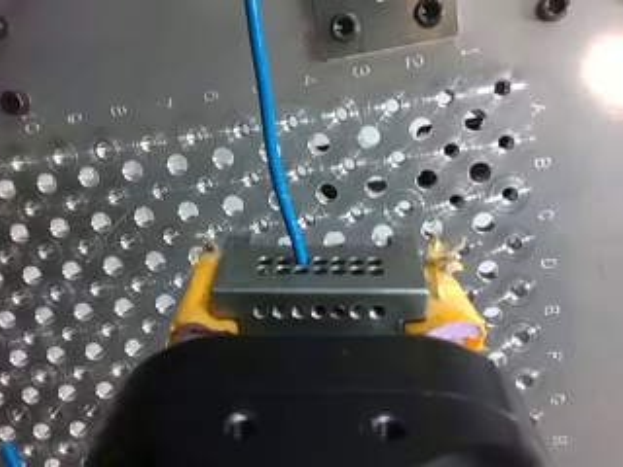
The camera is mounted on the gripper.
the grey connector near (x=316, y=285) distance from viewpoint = 5 inches
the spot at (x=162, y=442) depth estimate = 3 inches
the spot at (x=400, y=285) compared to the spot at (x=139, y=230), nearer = the spot at (x=400, y=285)
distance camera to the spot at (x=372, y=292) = 5 inches
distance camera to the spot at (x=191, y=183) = 10 inches
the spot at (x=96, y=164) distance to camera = 10 inches
